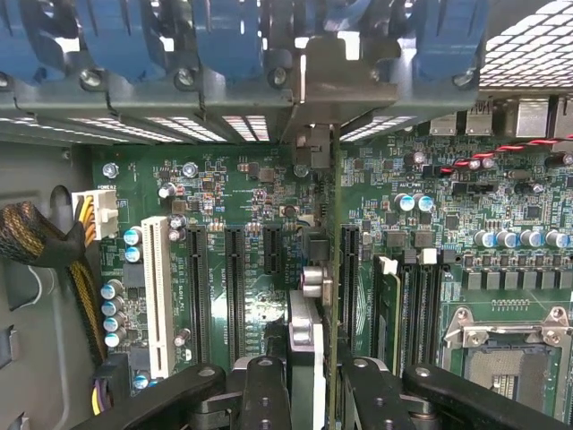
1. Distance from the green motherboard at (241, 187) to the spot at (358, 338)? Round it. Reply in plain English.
The actual distance between the spot at (358, 338) and the green motherboard at (241, 187) is close to 11 centimetres.
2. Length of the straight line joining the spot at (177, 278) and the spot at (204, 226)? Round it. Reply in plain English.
The spot at (204, 226) lies at a distance from the spot at (177, 278) of about 3 centimetres.
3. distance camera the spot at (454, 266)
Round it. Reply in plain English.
The spot at (454, 266) sits 20 centimetres from the camera.
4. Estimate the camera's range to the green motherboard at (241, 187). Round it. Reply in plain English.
Seen from the camera, the green motherboard at (241, 187) lies at a depth of 19 centimetres.
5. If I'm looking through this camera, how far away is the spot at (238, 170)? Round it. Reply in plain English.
The camera's distance to the spot at (238, 170) comes out to 19 centimetres.
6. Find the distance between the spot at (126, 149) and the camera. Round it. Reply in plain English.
The distance from the camera to the spot at (126, 149) is 19 centimetres.
